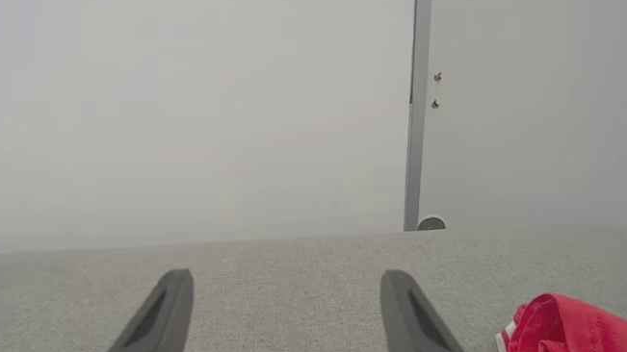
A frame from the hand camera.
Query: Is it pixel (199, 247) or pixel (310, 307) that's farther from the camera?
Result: Pixel (199, 247).
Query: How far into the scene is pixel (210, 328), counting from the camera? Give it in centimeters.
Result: Roughly 34.8cm.
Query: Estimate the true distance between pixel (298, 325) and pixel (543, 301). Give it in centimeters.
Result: Roughly 16.4cm.
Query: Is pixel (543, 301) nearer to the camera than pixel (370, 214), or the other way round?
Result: Pixel (543, 301).
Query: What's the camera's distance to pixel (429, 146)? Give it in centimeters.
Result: Roughly 72.8cm.
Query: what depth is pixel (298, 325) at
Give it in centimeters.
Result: Roughly 34.9cm.
